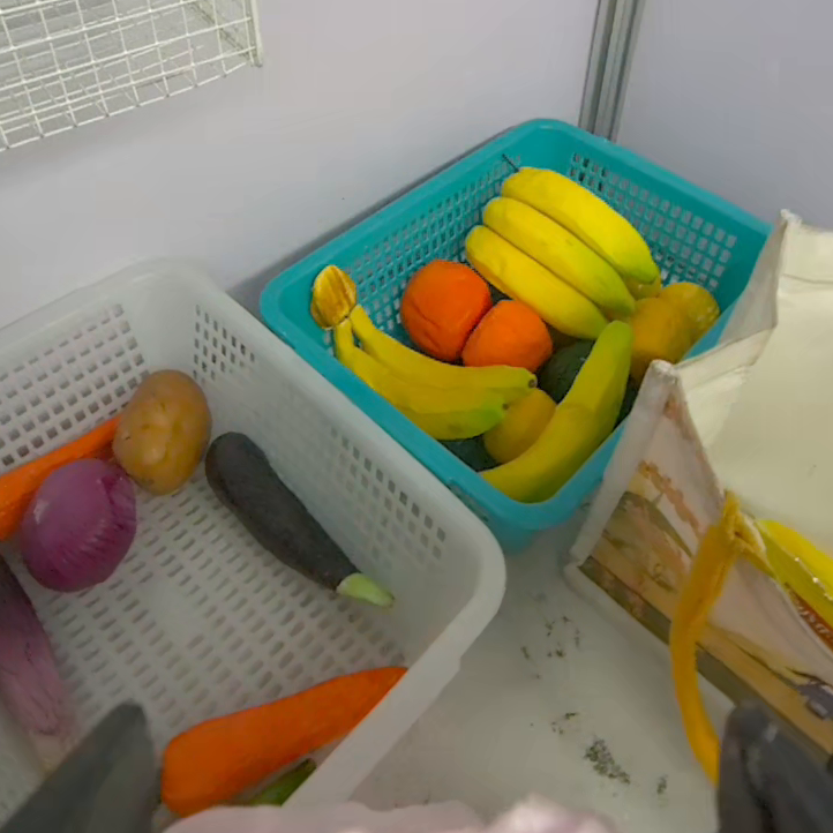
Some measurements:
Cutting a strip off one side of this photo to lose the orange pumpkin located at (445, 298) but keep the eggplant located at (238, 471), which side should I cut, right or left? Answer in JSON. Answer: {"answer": "right"}
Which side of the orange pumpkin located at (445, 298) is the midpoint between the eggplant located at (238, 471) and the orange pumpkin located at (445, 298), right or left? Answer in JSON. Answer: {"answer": "left"}
